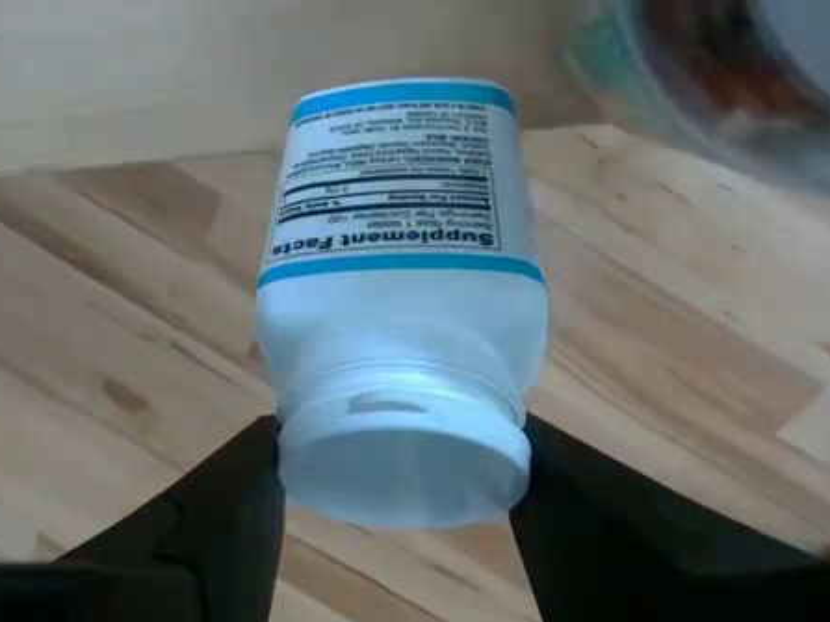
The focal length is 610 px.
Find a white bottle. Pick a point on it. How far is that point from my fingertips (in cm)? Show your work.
Where the fingertips would meet: at (402, 439), depth ~ 10.9 cm
White bottle: at (402, 303), depth ~ 8.7 cm
Forward = object depth - fingertip depth = 8.7 - 10.9 = -2.2 cm
Right of the fingertips ~ -0.2 cm
Down from the fingertips ~ -2.3 cm
Distance = sqrt(forward**2 + right**2 + down**2) = sqrt((-2.2)**2 + (-0.2)**2 + (-2.3)**2) = 3.2 cm
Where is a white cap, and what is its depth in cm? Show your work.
Position in the image: (402, 457)
Edge pixels: (281, 459), (528, 459)
Apparent span = 528 - 281 = 247 px
Real span ~ 3.5 cm
Distance = focal length * real span / apparent span = 610 * 3.5 / 247 = 8.6 cm
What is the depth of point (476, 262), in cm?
8.9
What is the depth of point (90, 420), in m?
0.40
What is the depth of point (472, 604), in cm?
39.0
